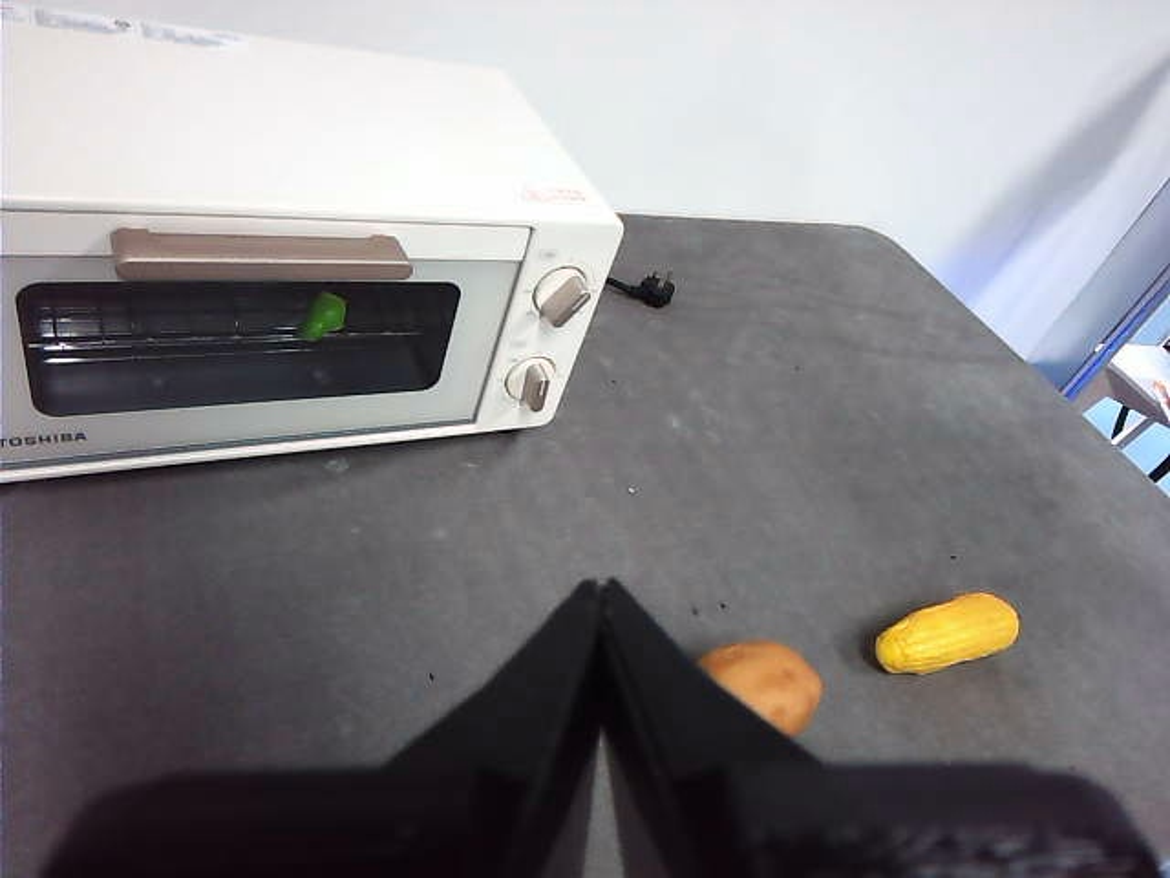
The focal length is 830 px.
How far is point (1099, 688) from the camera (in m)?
0.649
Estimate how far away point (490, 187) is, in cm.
48.1
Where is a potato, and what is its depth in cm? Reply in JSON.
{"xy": [765, 675], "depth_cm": 48.2}
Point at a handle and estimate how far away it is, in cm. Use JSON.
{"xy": [148, 255], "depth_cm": 36.9}
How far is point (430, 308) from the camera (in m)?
0.497
